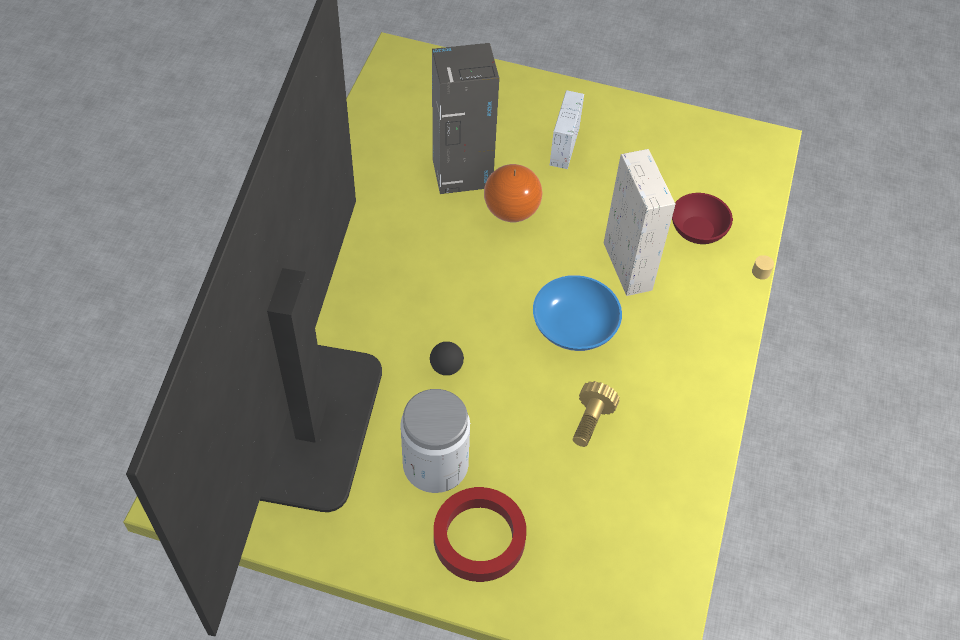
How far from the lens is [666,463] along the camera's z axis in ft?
4.463

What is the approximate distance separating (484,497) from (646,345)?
1.025 ft

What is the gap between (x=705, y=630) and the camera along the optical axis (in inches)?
78.68

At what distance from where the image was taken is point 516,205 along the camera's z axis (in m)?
1.512

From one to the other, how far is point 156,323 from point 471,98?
1.142 meters

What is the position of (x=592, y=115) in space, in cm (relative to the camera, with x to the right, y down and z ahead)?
(16.8, -30.6, 168.6)

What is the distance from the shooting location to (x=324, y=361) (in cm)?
141.6

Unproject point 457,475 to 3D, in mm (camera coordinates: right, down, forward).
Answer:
(-26, 181, 1307)

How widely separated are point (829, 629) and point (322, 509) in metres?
1.119

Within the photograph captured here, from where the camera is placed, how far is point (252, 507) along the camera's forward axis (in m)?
1.210

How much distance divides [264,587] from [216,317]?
1.159 metres

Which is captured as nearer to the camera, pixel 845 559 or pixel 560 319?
pixel 560 319

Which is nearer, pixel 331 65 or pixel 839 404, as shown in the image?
pixel 331 65

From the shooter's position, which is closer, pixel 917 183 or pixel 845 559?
pixel 845 559

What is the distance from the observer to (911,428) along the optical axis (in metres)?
2.243

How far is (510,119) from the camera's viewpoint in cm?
167.6

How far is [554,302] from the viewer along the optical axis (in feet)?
4.855

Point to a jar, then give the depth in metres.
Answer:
[435,440], 1.233 metres
